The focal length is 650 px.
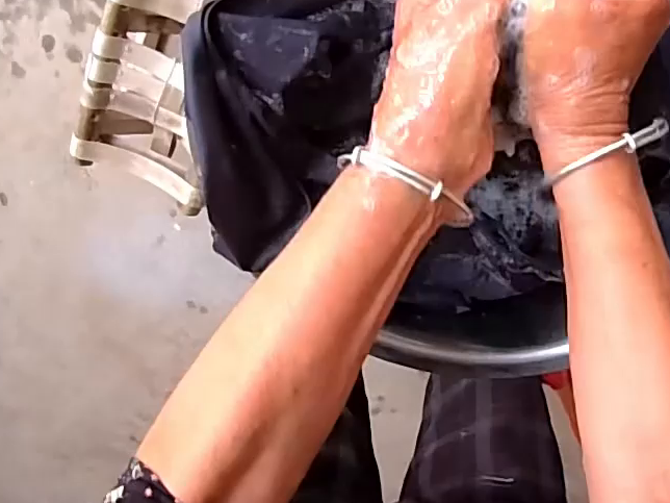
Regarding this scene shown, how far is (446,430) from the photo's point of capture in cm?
60.9

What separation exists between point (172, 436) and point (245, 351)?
2.07 inches

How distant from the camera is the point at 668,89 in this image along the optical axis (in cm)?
34.1

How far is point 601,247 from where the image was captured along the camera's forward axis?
0.267 metres

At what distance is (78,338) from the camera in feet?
4.790

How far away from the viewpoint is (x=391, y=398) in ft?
4.481

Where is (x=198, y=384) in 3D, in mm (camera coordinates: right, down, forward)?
(-60, 56, 270)

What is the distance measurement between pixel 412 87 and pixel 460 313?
0.235 meters

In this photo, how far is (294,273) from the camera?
266 millimetres

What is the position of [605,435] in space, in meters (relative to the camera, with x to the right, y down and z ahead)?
(0.125, 0.089, 0.278)

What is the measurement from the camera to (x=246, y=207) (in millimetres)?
341

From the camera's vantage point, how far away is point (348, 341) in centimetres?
27.3

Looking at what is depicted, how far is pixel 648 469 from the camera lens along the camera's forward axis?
25.9 centimetres

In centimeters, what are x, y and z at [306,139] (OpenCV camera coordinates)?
(-1.7, -6.3, 36.2)
